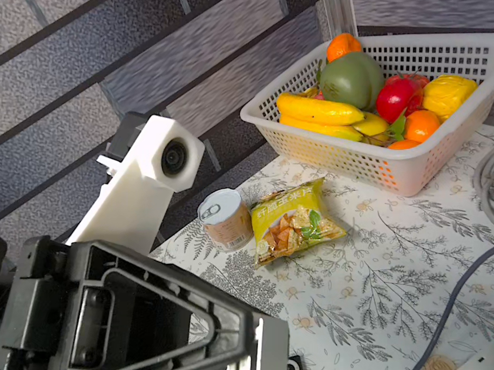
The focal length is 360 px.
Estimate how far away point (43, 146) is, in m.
0.576
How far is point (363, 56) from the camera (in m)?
0.590
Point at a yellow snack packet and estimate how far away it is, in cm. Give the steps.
Position in the image: (292, 225)
Edge pixels: (280, 191), (301, 249)
Size in pixels = sqrt((301 - 280)**2 + (249 - 191)**2) = 62 px
Real size ~ 9.5 cm
Distance = focal length * real size / size in pixels = 360 * 9.5 / 62 = 55.2 cm
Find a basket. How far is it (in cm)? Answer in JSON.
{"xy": [479, 57], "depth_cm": 52.9}
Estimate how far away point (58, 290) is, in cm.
16.3
